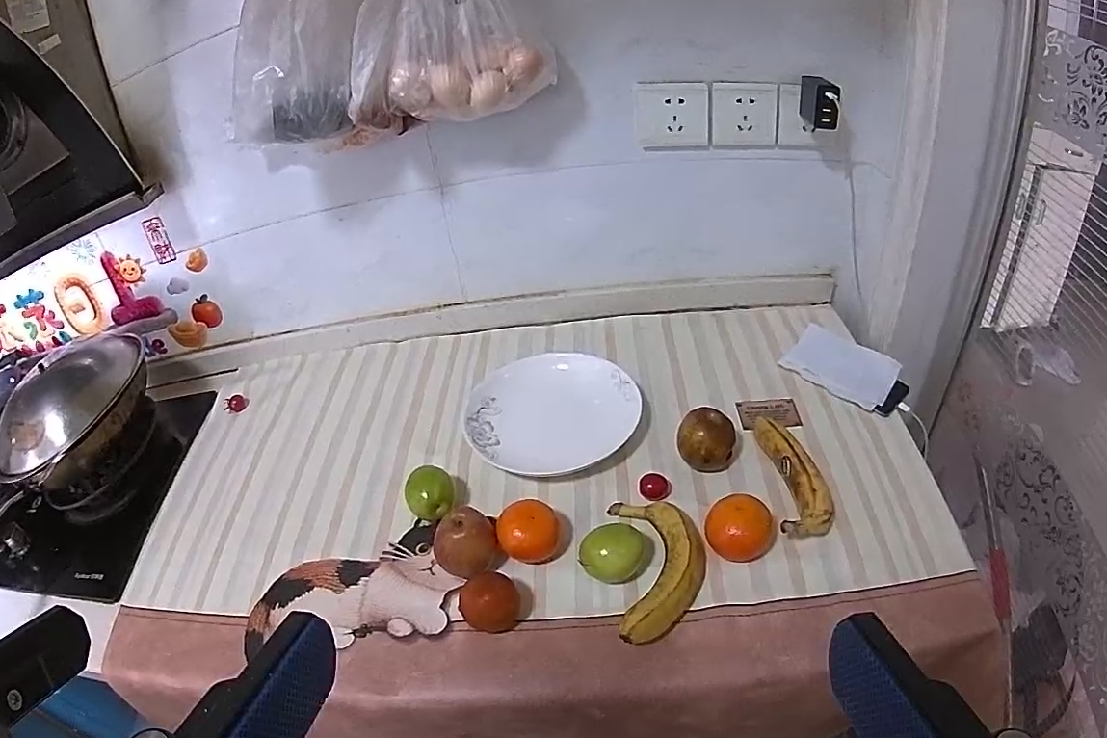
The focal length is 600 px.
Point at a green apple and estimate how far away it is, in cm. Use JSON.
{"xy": [615, 550], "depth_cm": 52.0}
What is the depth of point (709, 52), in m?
0.575
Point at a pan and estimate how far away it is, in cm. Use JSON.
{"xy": [74, 403], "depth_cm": 58.6}
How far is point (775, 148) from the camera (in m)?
0.664
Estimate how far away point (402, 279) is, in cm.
80.1
